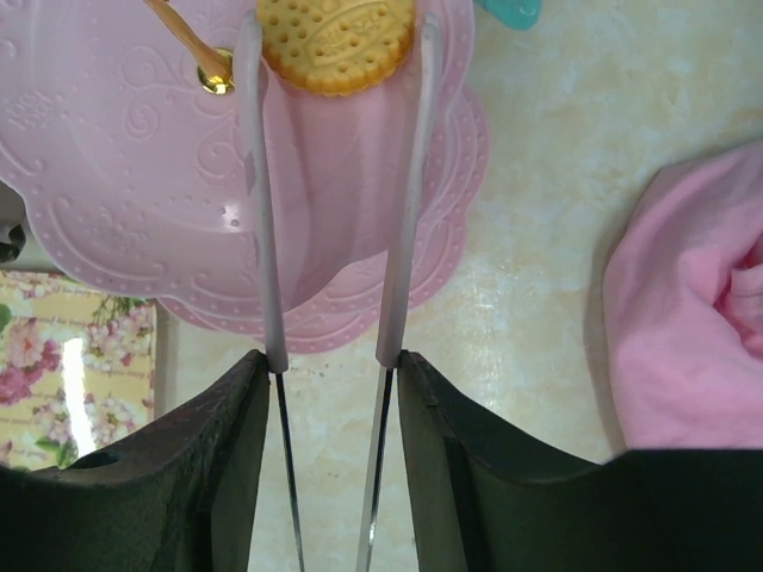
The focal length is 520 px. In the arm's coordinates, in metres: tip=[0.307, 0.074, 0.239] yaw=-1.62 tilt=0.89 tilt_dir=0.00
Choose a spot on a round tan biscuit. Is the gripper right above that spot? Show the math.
Round tan biscuit: pixel (334, 41)
Going straight down, the gripper lands at: (360, 325)
Error right in the picture ≈ -0.002 m
Error up in the picture ≈ 0.093 m
Picture right, in the arm's axes = (cos(yaw), sin(yaw)) = (cos(-1.62), sin(-1.62)) = (-0.049, -0.999)
Picture up, in the arm's axes = (-sin(yaw), cos(yaw)) = (0.999, -0.049)
Move = error right × picture right + error up × picture up = -0.002 × (-0.049, -0.999) + 0.093 × (0.999, -0.049) = (0.093, -0.003) m
Target = tip + move = (0.307, 0.074) + (0.093, -0.003) = (0.400, 0.071) m
Length of the move = √(0.093² + (-0.003)²) = 0.093 m
Lined up (within 0.02 m)? 0.093 ≥ 0.02, so no
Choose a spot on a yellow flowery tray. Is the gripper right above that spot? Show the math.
Yellow flowery tray: pixel (1, 358)
Going straight down, the gripper lands at: (360, 325)
Error right in the picture ≈ -0.267 m
Error up in the picture ≈ -0.027 m
Picture right, in the arm's axes = (cos(yaw), sin(yaw)) = (cos(-1.62), sin(-1.62)) = (-0.049, -0.999)
Picture up, in the arm's axes = (-sin(yaw), cos(yaw)) = (0.999, -0.049)
Move = error right × picture right + error up × picture up = -0.267 × (-0.049, -0.999) + (-0.027) × (0.999, -0.049) = (-0.014, 0.268) m
Target = tip + move = (0.307, 0.074) + (-0.014, 0.268) = (0.293, 0.342) m
Length of the move = √((-0.014)² + 0.268²) = 0.268 m
Lined up (within 0.02 m)? 0.268 ≥ 0.02, so no
